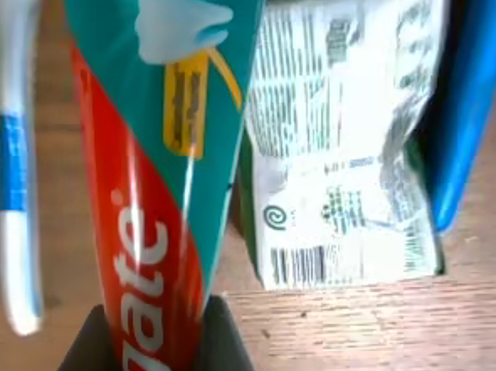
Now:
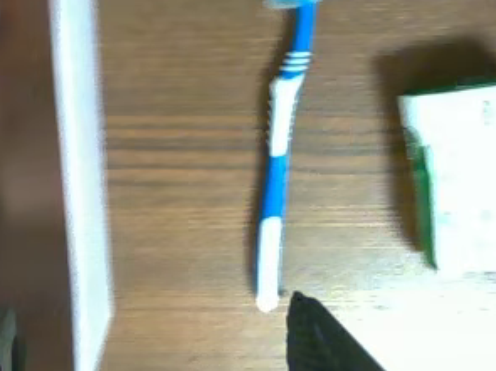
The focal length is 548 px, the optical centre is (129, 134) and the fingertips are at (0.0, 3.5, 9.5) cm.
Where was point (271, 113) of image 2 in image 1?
out of view
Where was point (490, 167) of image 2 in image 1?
[341, 130]
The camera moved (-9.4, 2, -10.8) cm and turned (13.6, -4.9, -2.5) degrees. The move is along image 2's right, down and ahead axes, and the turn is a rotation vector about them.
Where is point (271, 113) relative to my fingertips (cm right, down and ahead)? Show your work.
In image 1: out of view, so can't triangulate
Depth: about 26.9 cm
Right of the camera = (x - centre x) * depth / focal length = (271 - 129) * 26.9 / 548 = 7.0 cm
Down from the camera = (y - centre y) * depth / focal length = (113 - 134) * 26.9 / 548 = -1.0 cm
From the fingertips = (right, down, depth) - fingertips = (7.0, -1.0, 26.9) - (0.0, 3.5, 9.5) = (7.0, -4.5, 17.4) cm
Is that point where the fingertips would close? no
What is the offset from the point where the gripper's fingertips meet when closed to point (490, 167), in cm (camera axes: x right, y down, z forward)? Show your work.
In image 1: (341, 130)
Lens distortion: small
Corrected for the turn = (341, 130) rotated by (-13.6, 4.9, 2.5) degrees = (401, 276)
Parallax in y = 276 - 167 = 109 px
Pixels from centre = 276 - 134 = 142 px
Depth = (focal length * move down - pixels from centre * move ahead) / parallax = (548 * 2 - 142 * (-10.8)) / 109 = (1096 - (-1533.6)) / 109 = 2629.6 / 109 = 24.1 cm
Right of the camera: about 16.1 cm
Down from the camera: about 1.4 cm
From the fingertips = (right, down, depth) - fingertips = (16.1, 1.4, 24.1) - (0.0, 3.5, 9.5) = (16.1, -2.1, 14.6) cm
Is that point where the fingertips would close? no
